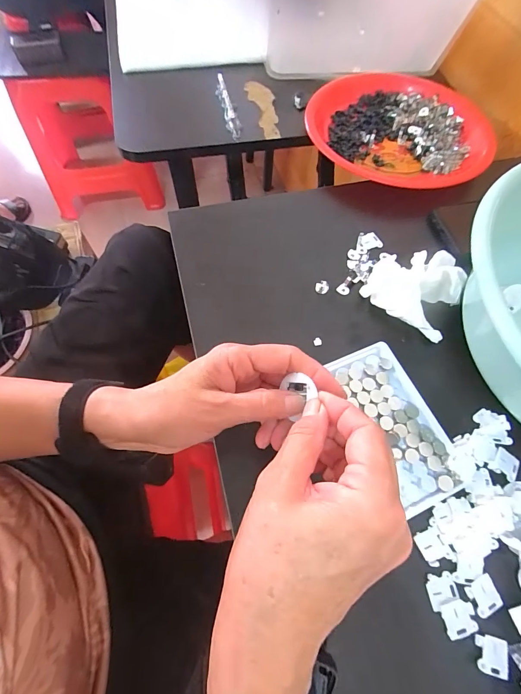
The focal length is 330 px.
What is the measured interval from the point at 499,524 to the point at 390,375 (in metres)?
0.129

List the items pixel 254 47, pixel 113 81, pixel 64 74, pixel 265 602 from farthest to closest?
1. pixel 64 74
2. pixel 254 47
3. pixel 113 81
4. pixel 265 602

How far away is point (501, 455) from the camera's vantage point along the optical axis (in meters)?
0.268

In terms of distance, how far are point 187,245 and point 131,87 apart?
0.324 m

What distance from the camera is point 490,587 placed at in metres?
0.231

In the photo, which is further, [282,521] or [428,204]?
[428,204]

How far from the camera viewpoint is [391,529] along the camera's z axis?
0.448ft

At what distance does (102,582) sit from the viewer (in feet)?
0.917

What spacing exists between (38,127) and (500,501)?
1.421m

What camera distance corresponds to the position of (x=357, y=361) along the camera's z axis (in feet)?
0.973

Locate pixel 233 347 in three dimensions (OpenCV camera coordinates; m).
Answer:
(-0.018, 0.000, 0.221)

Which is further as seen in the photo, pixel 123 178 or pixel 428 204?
pixel 123 178

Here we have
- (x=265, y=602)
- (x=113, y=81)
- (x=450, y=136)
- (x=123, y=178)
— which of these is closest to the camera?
(x=265, y=602)

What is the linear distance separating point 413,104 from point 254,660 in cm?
59.4

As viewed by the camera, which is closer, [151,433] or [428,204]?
[151,433]

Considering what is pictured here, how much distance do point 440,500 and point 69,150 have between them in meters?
1.658

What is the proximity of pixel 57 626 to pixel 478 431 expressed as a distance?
347 mm

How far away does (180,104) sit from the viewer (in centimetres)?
47.7

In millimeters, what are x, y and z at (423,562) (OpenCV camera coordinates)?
(116, 154, 237)

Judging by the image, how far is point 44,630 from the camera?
22.4 cm

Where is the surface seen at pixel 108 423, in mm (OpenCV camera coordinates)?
(-100, 50, 217)

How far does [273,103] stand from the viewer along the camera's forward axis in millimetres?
471

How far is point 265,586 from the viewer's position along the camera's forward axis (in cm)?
13.7
